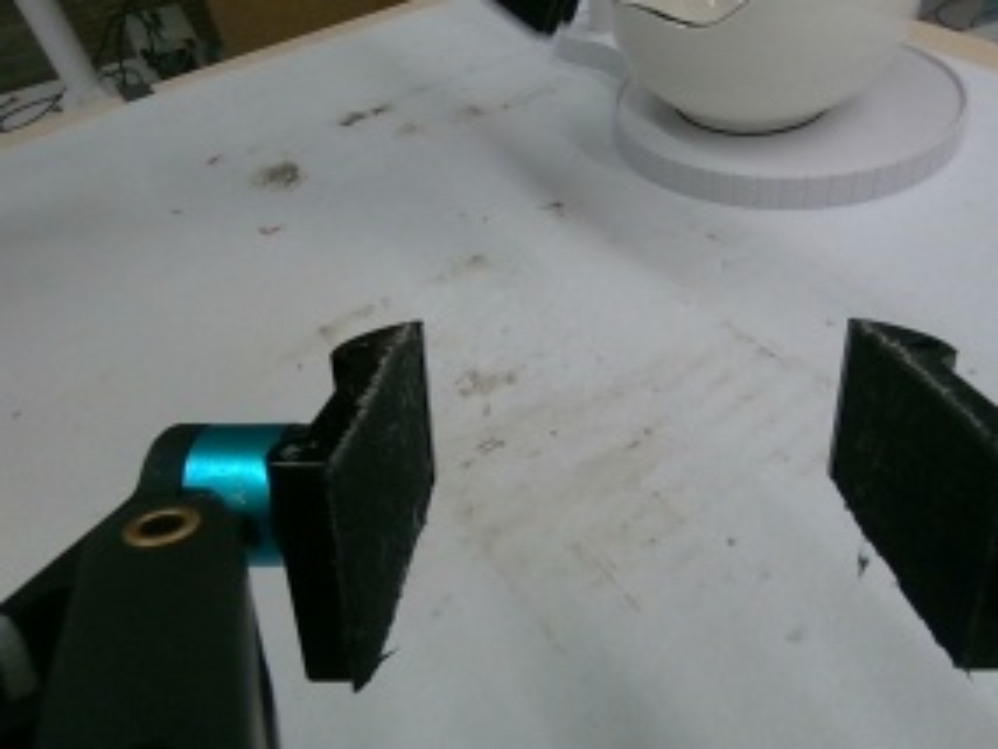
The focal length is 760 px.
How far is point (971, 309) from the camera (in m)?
0.266
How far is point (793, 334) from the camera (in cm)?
26.7
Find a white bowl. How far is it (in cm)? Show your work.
Location: (751, 71)
Edge pixels: (628, 66), (887, 66)
Apparent size = 887 − 628 = 259 px
Real size ≈ 11.0 cm
Depth = focal length × real size / apparent size = 760 × 11.0 / 259 = 32.3 cm
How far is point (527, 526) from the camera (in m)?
0.223
